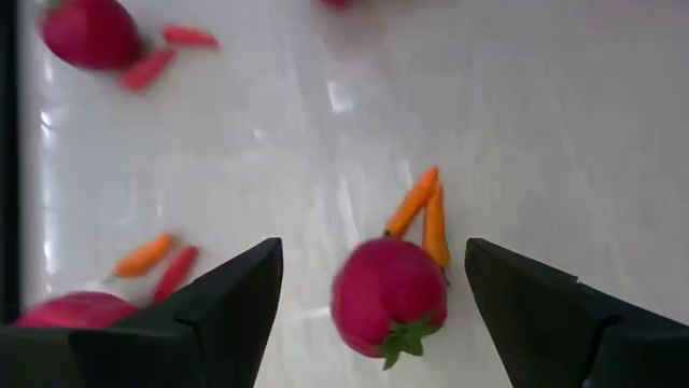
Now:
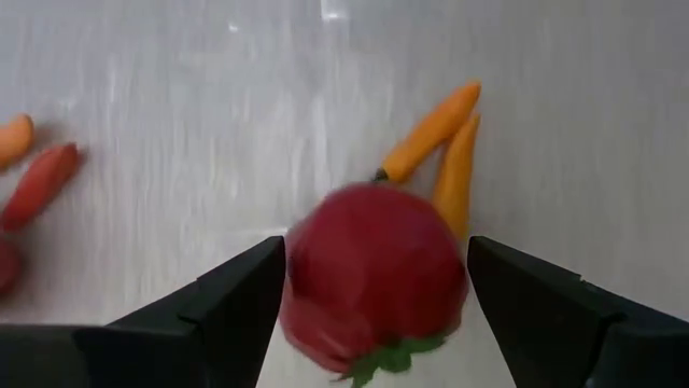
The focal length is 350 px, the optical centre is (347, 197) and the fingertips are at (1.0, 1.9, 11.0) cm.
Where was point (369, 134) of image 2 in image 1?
[375, 208]
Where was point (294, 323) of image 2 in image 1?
[341, 326]
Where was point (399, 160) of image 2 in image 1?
[397, 221]
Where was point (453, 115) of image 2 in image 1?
[425, 188]
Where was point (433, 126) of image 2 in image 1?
[414, 197]
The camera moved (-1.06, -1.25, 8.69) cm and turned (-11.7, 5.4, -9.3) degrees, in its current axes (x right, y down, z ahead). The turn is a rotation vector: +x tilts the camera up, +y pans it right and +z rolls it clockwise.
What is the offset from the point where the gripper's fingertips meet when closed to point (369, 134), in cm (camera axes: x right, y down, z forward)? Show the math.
In image 1: (375, 208)
Lens distortion: small
Corrected for the turn = (375, 208) rotated by (11.7, -5.4, 9.3) degrees = (346, 138)
Shift in x = 346 - 369 = -23 px
Pixels from centre = 346 - 347 = -1 px
Depth = (focal length * move right - pixels from centre * move ahead) / shift = (350 * (-1.06) - (-1) * 8.69) / (-23) = (-371 - (-8.69)) / (-23) = -362.31 / (-23) = 15.8 cm
Right of the camera = (x - centre x) * depth / focal length = (369 - 347) * 15.8 / 350 = 1.0 cm
Down from the camera = (y - centre y) * depth / focal length = (134 - 197) * 15.8 / 350 = -2.8 cm
From the fingertips = (right, down, depth) - fingertips = (1.0, -2.8, 15.8) - (1.0, 1.9, 11.0) = (0.0, -4.7, 4.8) cm
Between the fingers? no
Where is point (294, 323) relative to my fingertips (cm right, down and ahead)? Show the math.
In image 1: (341, 326)
Lens distortion: small
Corrected for the turn = (341, 326) rotated by (11.7, -5.4, 9.3) degrees = (295, 245)
Shift in y = 245 - 323 = -78 px
Pixels from centre = 245 - 197 = 48 px
Depth = (focal length * move down - pixels from centre * move ahead) / shift = (350 * (-1.25) - 48 * 8.69) / (-78) = (-437.5 - 417.12) / (-78) = -854.62 / (-78) = 11.0 cm
Right of the camera = (x - centre x) * depth / focal length = (294 - 347) * 11.0 / 350 = -1.7 cm
Down from the camera = (y - centre y) * depth / focal length = (323 - 197) * 11.0 / 350 = 4.0 cm
From the fingertips = (right, down, depth) - fingertips = (-1.7, 4.0, 11.0) - (1.0, 1.9, 11.0) = (-2.7, 2.1, 0.0) cm
Between the fingers? no
